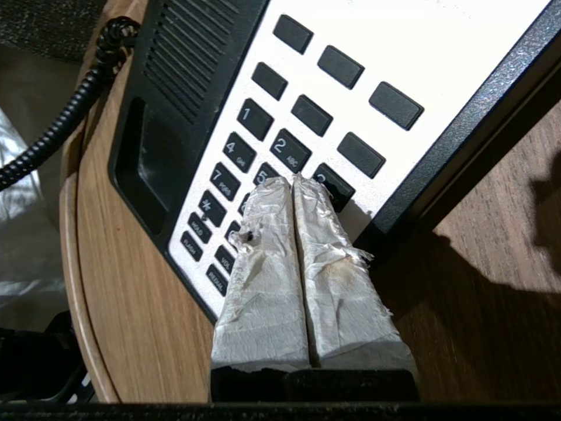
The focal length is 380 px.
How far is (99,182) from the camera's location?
29.6 centimetres

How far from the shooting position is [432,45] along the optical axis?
0.337 ft

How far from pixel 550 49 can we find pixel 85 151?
313mm

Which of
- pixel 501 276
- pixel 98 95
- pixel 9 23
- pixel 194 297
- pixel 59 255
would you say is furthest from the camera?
pixel 59 255

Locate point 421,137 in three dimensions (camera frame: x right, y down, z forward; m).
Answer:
(0.039, -0.020, 0.108)

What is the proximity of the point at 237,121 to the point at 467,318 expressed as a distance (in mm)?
119

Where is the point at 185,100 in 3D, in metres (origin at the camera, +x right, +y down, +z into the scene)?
(-0.043, -0.049, 0.167)

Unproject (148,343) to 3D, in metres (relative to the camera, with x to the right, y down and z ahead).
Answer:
(-0.098, 0.098, 0.271)

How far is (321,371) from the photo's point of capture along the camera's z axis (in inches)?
2.59

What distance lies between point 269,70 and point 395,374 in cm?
10.7

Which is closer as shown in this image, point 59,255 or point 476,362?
point 476,362

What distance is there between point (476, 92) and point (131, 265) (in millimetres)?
252

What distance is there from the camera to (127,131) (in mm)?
209

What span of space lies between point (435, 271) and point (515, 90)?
8.0 cm

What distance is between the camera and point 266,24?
133 millimetres

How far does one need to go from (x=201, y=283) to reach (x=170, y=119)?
0.08 meters

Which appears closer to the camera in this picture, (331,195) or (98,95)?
(331,195)

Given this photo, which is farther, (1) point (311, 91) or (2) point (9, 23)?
(2) point (9, 23)

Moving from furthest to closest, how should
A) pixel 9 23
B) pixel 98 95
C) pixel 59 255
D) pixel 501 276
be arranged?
pixel 59 255 > pixel 9 23 > pixel 98 95 > pixel 501 276

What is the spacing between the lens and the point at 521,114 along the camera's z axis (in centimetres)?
13.3

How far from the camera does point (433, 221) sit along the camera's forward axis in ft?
0.50

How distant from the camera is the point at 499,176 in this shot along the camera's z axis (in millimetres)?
138

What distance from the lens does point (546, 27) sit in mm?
89
